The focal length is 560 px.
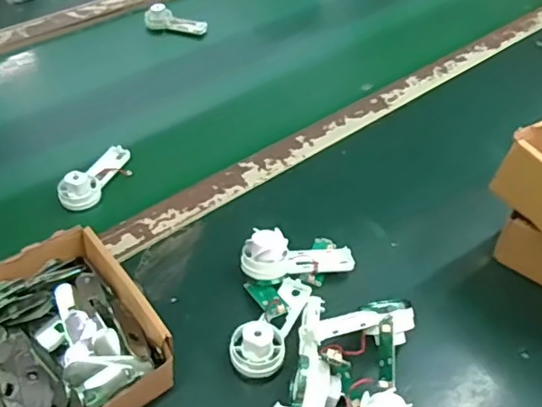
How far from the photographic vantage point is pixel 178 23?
80.7 cm

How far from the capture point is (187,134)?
649 millimetres

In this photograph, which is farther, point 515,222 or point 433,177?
point 433,177

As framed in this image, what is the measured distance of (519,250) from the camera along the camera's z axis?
48.0 cm

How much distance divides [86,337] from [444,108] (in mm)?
481

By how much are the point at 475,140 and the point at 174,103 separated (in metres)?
0.378

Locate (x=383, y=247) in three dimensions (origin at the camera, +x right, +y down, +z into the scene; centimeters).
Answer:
(10.0, 3.9, 50.8)

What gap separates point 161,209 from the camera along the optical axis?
0.533m

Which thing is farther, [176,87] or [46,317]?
[176,87]

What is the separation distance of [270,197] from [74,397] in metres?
0.270

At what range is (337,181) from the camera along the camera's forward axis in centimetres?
57.0

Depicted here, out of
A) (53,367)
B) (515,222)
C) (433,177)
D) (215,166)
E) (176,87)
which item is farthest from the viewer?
(176,87)

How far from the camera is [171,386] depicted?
15.74 inches

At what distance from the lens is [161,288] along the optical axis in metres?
0.466

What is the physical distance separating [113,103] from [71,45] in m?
0.138

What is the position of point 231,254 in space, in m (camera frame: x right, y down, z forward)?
(-0.035, 0.044, 0.488)

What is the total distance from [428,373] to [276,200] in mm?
207

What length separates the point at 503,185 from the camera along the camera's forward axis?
1.481 ft

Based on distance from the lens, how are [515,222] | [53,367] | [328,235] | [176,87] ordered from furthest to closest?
1. [176,87]
2. [328,235]
3. [515,222]
4. [53,367]

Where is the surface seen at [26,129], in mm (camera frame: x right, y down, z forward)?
(-287, -86, 644)

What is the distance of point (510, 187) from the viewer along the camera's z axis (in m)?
0.446

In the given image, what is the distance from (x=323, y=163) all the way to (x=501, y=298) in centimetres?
21.4

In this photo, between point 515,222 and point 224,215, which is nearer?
point 515,222
